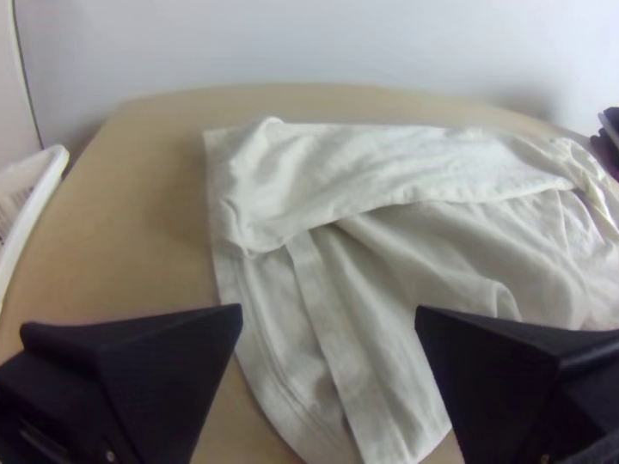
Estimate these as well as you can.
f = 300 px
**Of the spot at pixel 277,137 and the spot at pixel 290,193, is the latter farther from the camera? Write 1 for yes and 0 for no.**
0

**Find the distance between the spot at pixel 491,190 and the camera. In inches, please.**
About 9.9 inches.

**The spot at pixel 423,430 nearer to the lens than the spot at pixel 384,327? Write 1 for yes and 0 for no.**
1

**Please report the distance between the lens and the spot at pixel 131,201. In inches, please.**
About 9.2 inches.

